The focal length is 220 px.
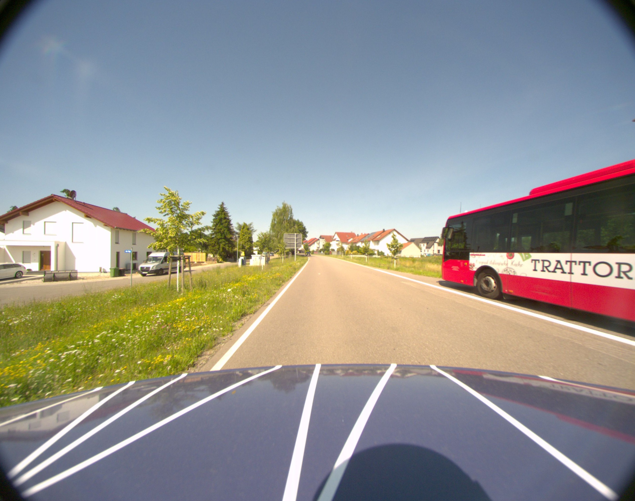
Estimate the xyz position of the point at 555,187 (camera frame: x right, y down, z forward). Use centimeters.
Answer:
(557, -153, 524)

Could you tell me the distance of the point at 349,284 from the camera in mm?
11100

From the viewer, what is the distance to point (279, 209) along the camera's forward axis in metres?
63.3

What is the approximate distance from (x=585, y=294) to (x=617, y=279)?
0.55 m

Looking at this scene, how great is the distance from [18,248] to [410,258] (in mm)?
73477

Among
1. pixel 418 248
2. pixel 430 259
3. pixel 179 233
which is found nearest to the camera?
pixel 179 233

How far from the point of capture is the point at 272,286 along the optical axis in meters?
10.7

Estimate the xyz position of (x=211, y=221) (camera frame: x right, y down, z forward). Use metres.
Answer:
(-23.67, -7.04, 49.25)

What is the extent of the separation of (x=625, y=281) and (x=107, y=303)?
1470 centimetres

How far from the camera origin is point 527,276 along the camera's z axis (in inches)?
222

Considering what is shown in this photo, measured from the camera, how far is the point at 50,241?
23597 mm

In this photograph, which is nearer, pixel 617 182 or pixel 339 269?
pixel 617 182

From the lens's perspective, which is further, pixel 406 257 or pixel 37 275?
pixel 406 257

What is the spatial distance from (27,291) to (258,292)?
17.6m

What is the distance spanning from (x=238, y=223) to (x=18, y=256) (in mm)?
51416

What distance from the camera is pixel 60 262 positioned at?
915 inches

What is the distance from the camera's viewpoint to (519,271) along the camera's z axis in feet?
19.1

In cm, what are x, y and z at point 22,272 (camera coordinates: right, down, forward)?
(-2710, 181, 2037)

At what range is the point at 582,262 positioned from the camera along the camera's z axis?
447 centimetres

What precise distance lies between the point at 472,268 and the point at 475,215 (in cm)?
183

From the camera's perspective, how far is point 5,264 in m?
19.5

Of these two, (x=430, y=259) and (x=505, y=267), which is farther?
(x=430, y=259)

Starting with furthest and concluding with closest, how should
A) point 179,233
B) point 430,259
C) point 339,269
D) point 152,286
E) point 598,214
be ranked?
point 430,259 > point 339,269 > point 152,286 > point 179,233 > point 598,214
